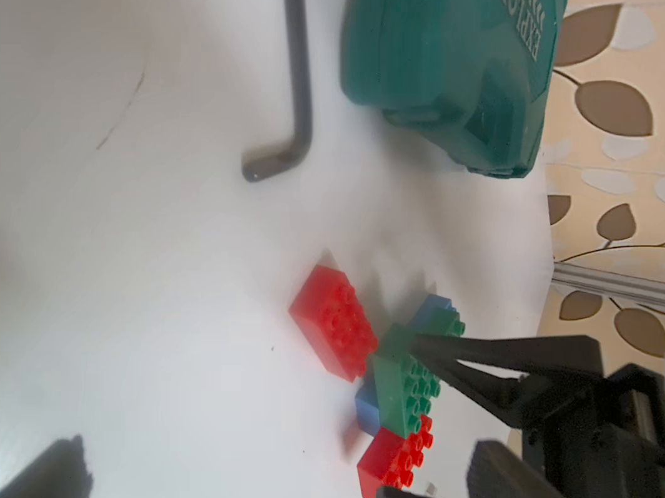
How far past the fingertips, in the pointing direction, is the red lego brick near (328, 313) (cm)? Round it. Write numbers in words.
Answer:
Eleven centimetres.
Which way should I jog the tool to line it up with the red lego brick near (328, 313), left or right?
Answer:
Right.
